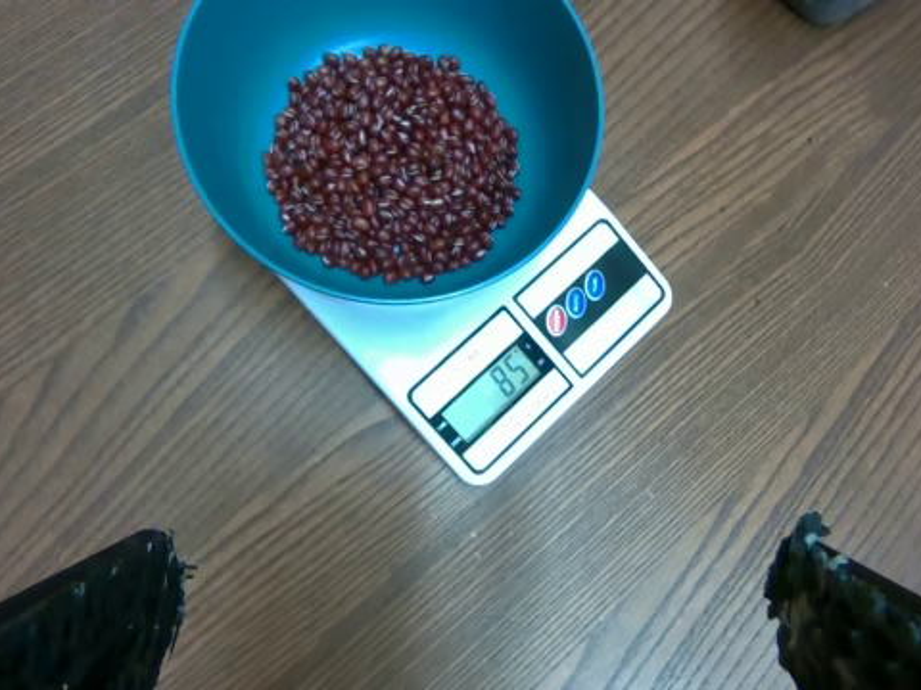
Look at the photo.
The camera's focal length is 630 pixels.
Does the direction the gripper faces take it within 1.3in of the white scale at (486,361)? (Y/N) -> N
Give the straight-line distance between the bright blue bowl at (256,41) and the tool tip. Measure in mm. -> roughly 261mm
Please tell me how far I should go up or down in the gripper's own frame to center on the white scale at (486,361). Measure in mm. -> Down: 73mm.
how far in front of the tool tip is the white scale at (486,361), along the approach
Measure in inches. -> 8.2in.
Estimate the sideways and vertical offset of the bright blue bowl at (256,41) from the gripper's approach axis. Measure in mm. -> Left: 100mm, up: 73mm.
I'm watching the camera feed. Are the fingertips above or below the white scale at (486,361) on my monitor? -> Below.
